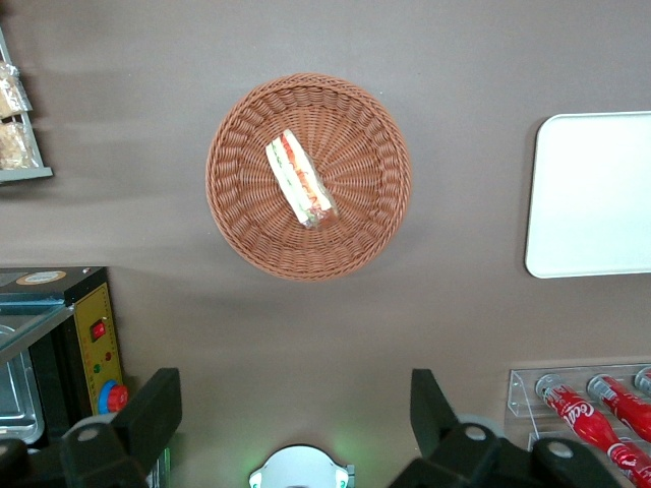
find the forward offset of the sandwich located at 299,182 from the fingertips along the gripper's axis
Roughly 14.7 inches.

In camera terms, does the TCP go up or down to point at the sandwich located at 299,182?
Up.

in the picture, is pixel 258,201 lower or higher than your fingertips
Higher.

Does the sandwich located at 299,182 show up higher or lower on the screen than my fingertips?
Higher.

